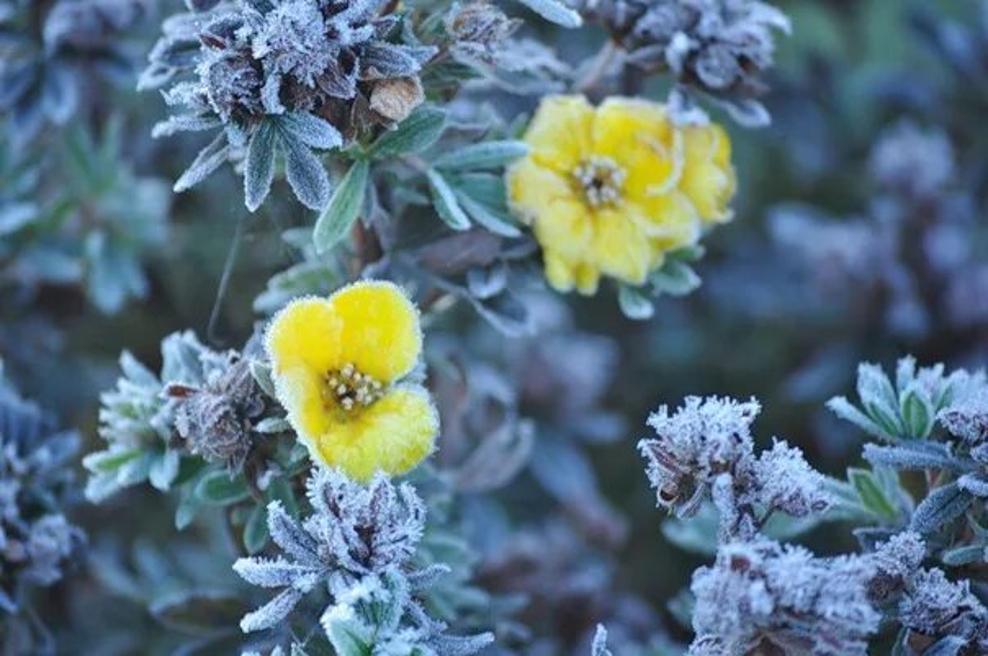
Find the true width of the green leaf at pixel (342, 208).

0.2 inches.

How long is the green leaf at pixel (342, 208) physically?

0.6 inches.

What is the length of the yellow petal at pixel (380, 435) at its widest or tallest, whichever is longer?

0.7 inches.

